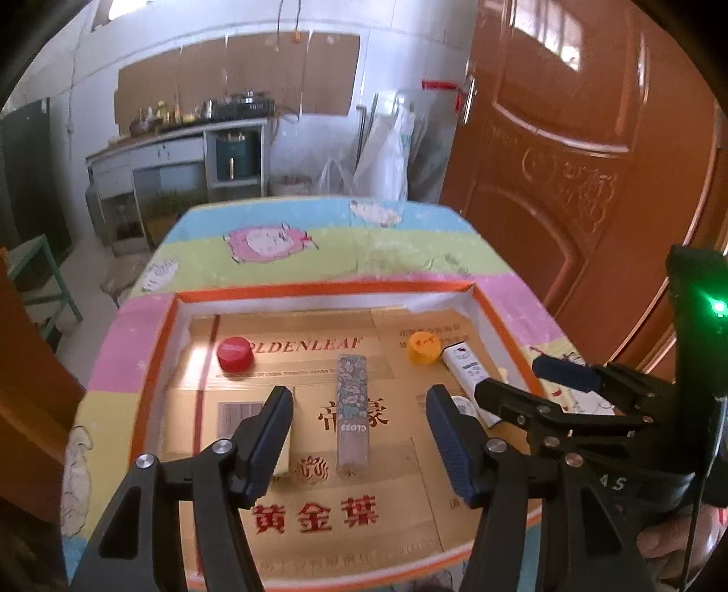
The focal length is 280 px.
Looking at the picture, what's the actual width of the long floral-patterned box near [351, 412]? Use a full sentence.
Side to side, the width of the long floral-patterned box near [351, 412] is about 20 mm.

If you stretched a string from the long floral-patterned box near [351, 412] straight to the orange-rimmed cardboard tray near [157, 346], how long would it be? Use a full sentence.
The long floral-patterned box near [351, 412] and the orange-rimmed cardboard tray near [157, 346] sit about 156 mm from each other.

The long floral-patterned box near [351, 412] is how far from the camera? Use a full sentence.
The camera is separated from the long floral-patterned box near [351, 412] by 168 mm.

